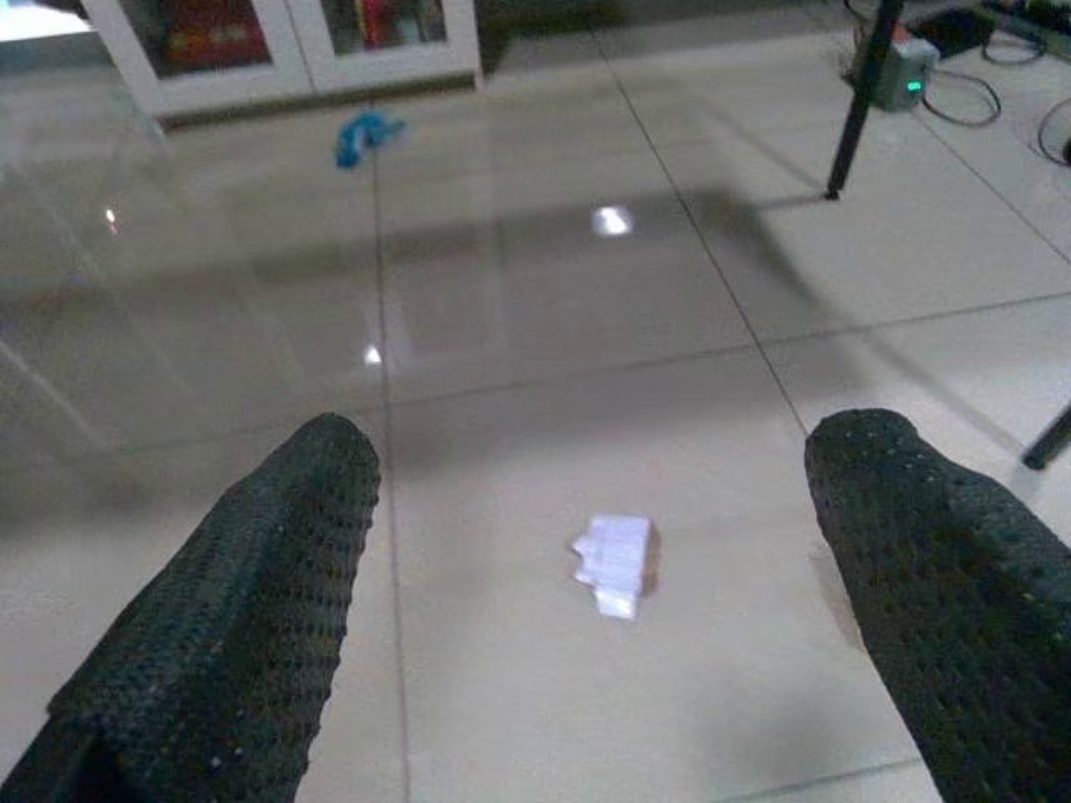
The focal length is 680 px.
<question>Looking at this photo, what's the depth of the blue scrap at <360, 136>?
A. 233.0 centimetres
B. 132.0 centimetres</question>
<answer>B</answer>
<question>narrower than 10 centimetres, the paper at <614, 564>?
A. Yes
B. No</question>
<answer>A</answer>
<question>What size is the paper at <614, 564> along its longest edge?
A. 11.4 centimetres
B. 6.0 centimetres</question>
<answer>A</answer>
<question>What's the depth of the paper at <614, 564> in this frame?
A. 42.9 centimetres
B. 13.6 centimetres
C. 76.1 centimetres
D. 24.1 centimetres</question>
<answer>C</answer>
